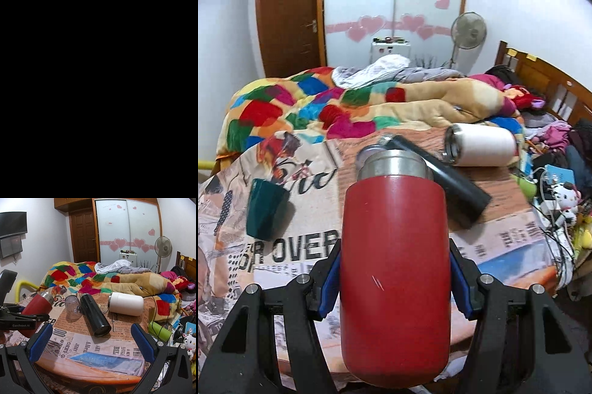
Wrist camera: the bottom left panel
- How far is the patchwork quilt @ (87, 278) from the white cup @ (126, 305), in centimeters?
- Roughly 61.1 cm
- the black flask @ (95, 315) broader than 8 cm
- No
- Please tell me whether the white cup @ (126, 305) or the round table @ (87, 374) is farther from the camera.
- The white cup
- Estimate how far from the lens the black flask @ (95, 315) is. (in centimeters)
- Roughly 31.7 cm
